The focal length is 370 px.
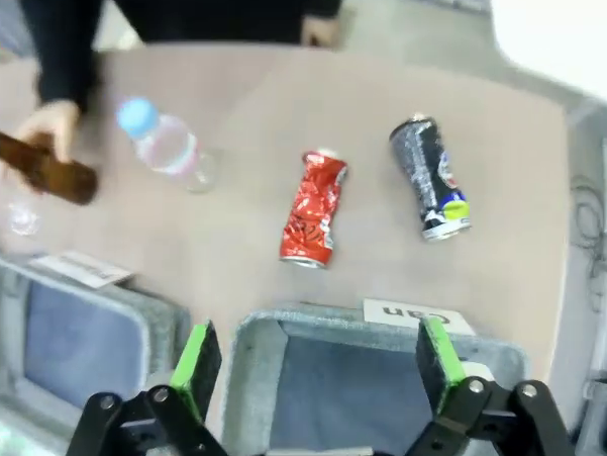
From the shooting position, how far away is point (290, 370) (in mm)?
376

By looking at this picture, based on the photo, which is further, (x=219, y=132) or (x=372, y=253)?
(x=219, y=132)

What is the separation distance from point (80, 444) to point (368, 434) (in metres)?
0.36

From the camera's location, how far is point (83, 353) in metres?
0.41

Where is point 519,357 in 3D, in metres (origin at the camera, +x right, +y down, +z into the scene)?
(0.206, 0.123, 0.290)

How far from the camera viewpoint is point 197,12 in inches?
18.09

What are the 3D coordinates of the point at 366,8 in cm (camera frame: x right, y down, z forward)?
(29.0, -103.0, 148.6)

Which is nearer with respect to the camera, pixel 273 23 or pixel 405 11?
pixel 273 23

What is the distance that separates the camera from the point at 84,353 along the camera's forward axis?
1.327 feet

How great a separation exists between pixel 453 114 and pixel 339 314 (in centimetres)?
28.8

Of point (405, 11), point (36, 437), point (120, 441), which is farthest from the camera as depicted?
point (405, 11)

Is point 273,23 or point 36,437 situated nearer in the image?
point 36,437

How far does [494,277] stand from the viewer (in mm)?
383

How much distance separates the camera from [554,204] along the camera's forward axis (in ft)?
1.27

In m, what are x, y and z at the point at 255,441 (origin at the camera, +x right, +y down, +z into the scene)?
(-0.055, 0.239, 0.360)

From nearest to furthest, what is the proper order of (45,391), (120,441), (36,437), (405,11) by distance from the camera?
(120,441) → (36,437) → (45,391) → (405,11)

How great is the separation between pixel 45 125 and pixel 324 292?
0.40 meters

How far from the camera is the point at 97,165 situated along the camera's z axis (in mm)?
464

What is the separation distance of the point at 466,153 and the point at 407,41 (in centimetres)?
127.9

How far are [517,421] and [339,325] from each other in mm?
231

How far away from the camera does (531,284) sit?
0.38m

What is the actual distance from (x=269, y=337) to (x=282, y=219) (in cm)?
13.4

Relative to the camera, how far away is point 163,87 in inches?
18.84
